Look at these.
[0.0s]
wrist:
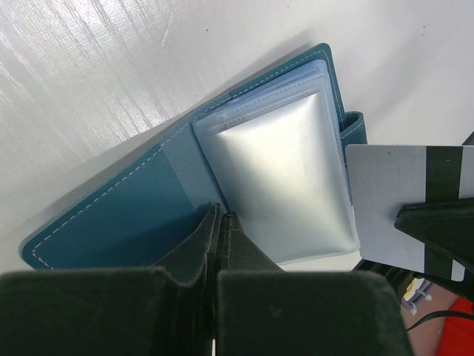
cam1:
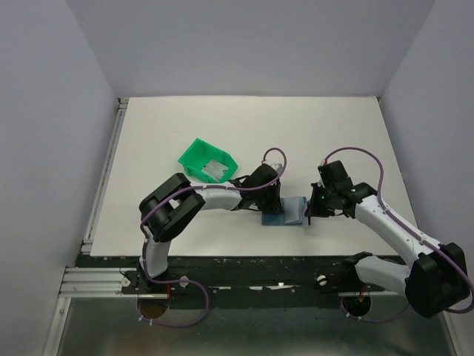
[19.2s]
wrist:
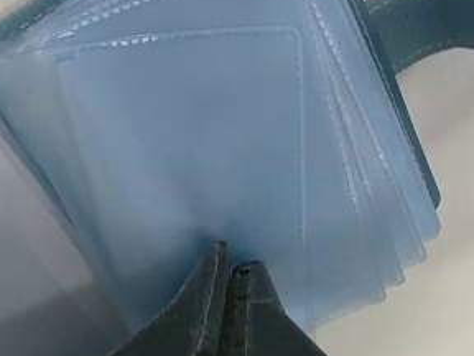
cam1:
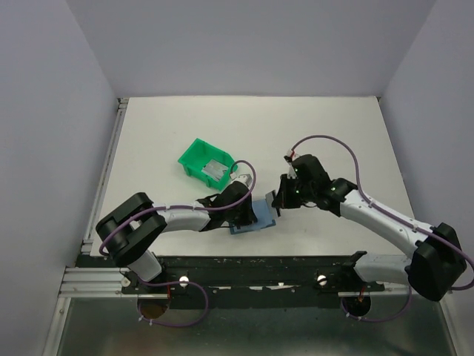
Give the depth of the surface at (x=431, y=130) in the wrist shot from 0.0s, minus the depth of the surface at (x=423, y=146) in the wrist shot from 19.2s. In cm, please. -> 9.7 cm
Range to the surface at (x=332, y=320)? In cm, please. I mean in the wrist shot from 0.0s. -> 3.0 cm
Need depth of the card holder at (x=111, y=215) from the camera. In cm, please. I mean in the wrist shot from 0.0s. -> 11.6 cm
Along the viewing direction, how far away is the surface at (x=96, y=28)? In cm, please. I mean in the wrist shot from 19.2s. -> 12.5 cm
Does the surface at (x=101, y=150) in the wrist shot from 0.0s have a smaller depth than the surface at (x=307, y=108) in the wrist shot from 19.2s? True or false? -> true
